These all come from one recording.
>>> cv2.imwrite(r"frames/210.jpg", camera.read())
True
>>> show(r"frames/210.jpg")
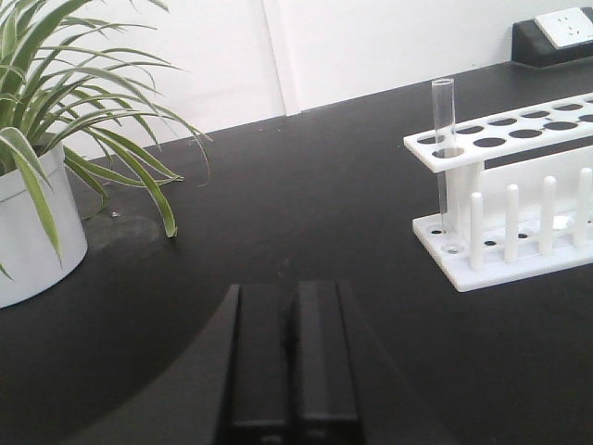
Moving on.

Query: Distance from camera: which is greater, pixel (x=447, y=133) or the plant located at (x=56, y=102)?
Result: the plant located at (x=56, y=102)
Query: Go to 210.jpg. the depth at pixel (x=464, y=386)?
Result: 279 millimeters
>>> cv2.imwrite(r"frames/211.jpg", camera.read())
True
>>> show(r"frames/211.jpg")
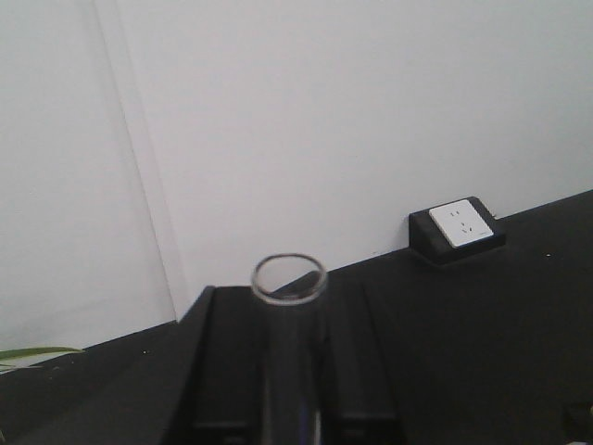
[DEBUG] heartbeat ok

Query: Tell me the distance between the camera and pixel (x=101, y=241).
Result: 664 millimeters
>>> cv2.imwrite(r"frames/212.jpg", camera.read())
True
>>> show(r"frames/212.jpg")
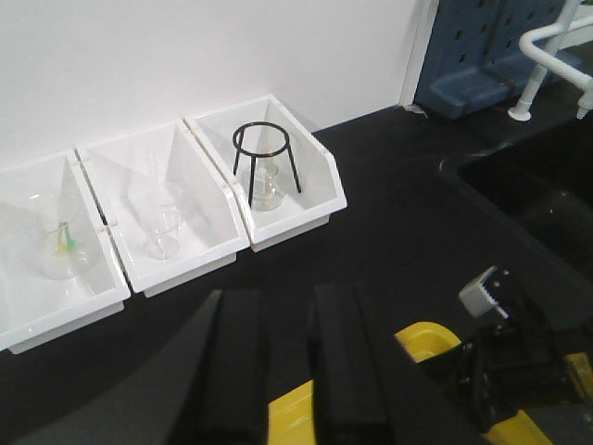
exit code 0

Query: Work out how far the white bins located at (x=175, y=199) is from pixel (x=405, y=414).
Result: 678 millimeters
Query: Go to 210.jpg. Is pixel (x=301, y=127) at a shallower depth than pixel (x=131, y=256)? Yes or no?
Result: no
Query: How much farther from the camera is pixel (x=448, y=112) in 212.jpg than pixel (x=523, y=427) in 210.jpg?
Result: 639 millimeters
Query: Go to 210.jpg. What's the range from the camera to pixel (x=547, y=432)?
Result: 244 millimeters
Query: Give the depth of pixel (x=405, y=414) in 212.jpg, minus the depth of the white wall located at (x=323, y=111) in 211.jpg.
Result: -658 millimeters
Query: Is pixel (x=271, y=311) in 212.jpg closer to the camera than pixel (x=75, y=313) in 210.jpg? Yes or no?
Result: no
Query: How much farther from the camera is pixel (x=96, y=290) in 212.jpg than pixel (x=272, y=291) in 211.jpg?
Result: 487 millimeters
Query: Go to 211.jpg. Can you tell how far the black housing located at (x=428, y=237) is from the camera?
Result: 811 millimeters
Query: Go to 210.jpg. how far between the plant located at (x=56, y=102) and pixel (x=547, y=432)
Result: 486 millimeters
